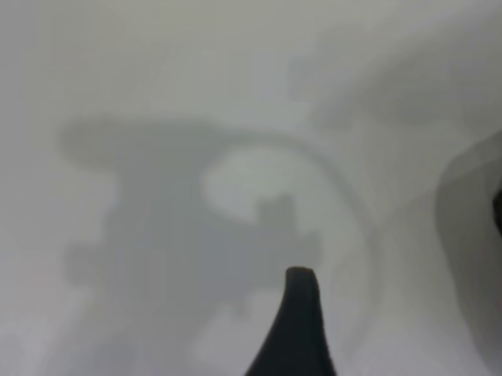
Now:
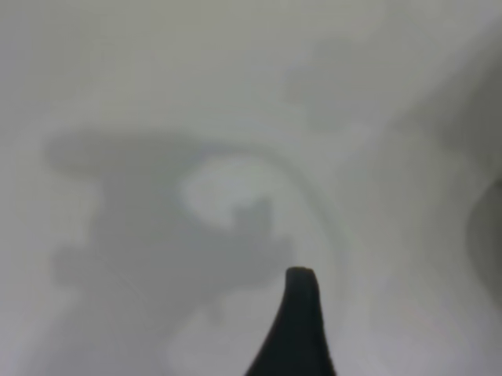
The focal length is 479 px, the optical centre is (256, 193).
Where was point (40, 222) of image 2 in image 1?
[53, 218]
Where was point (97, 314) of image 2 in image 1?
[114, 314]
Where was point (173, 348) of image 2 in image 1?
[194, 349]
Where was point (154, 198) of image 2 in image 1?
[172, 192]
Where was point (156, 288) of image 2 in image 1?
[175, 287]
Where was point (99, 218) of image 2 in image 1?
[114, 214]
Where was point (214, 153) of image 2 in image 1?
[235, 143]
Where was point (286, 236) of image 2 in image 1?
[312, 232]
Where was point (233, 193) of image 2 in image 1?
[255, 186]
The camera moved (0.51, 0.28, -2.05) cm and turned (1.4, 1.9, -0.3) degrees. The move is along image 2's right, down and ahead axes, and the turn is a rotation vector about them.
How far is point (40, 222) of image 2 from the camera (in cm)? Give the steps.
Match in image 1: (53, 218)
Lens distortion: small
Corrected for the turn = (53, 218) rotated by (-1.4, -1.9, 0.3) degrees = (33, 229)
Disparity in x = 33 - 40 = -7 px, too small to triangulate
Estimated depth ≈ 31.5 cm
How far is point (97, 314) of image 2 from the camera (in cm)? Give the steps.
Match in image 1: (114, 314)
Lens distortion: small
Corrected for the turn = (114, 314) rotated by (-1.4, -1.9, 0.3) degrees = (95, 327)
Disparity in y = 327 - 314 = 13 px
Pixels from centre = 327 - 193 = 134 px
Depth = (focal length · move down - pixels from centre · move ahead) / disparity = (479 · 0.28 - 134 · (-2.05)) / 13 = (134.12 - (-274.7)) / 13 = 408.82 / 13 = 31.4 cm
